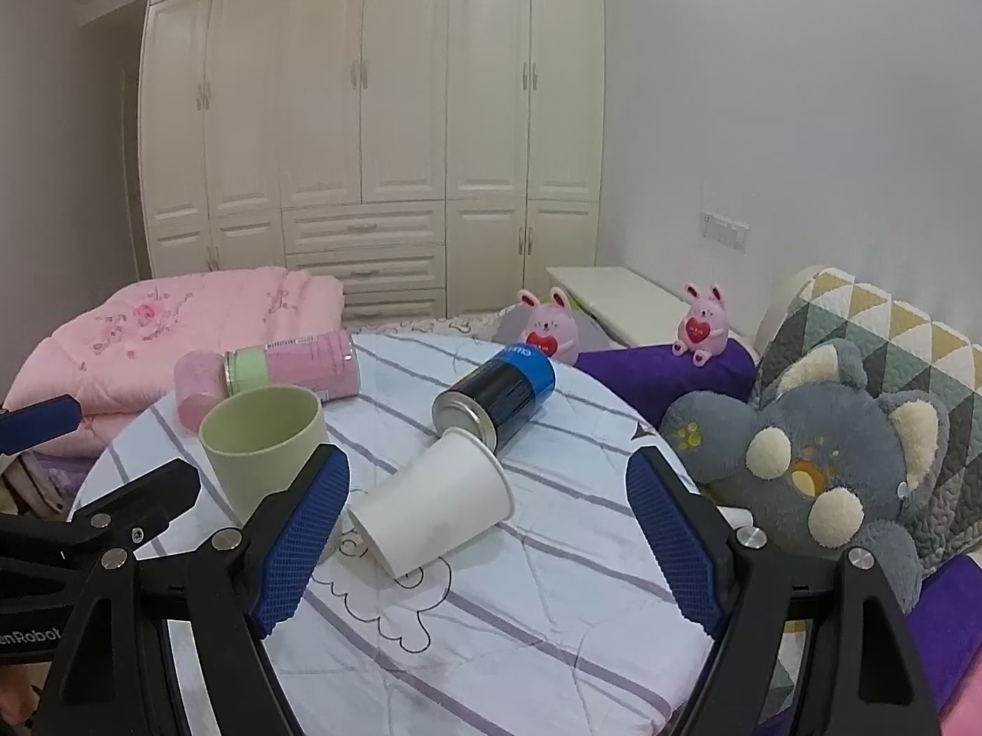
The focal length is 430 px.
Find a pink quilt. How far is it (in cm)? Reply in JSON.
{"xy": [113, 357], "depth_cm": 75.2}
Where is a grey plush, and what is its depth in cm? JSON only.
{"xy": [837, 427], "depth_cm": 51.4}
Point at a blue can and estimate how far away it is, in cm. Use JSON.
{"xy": [502, 392], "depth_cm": 35.2}
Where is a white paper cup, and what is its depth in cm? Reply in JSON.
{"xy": [451, 493], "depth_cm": 24.6}
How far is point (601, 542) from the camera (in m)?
0.265
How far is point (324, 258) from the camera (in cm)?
195.4
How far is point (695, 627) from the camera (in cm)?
19.4
